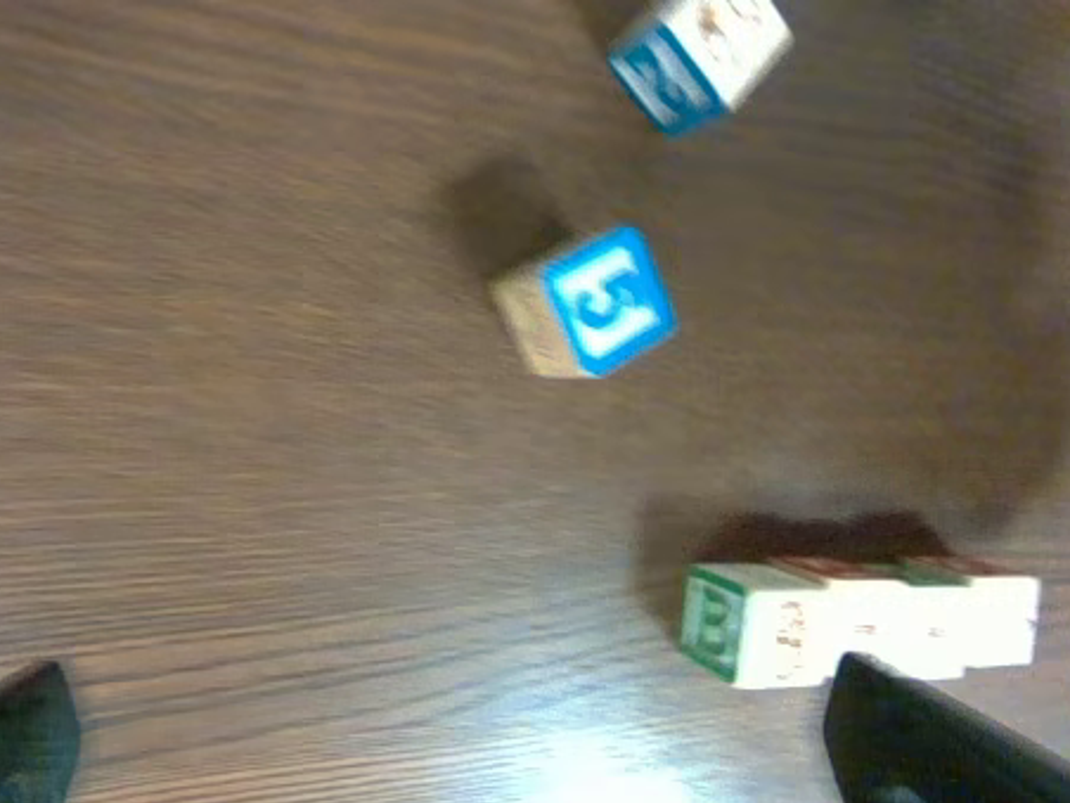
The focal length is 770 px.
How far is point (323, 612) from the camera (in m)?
0.21
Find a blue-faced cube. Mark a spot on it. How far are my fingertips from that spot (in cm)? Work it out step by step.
Where the fingertips would meet: at (448, 700), depth ≈ 9.5 cm
Blue-faced cube: at (583, 304), depth ≈ 19.5 cm
Ahead = object depth − fingertip depth = 19.5 − 9.5 = 10.0 cm
Right of the fingertips ≈ 3.3 cm
Down from the fingertips ≈ -6.5 cm
Total distance = √(ahead² + right² + down²) = √(10.0² + 3.3² + (-6.5)²) = 12.4 cm
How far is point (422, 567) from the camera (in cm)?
21.8
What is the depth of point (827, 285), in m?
0.26
